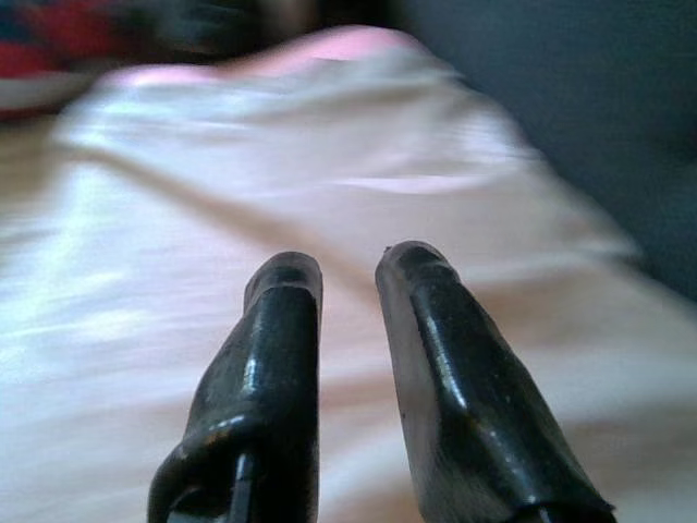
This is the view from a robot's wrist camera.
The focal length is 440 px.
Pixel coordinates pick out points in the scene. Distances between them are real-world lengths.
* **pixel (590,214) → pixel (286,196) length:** 7.5 inches.
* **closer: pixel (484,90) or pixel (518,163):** Pixel (518,163).
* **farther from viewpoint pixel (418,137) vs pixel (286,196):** Pixel (418,137).
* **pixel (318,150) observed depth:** 11.1 inches.
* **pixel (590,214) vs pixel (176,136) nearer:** Pixel (590,214).
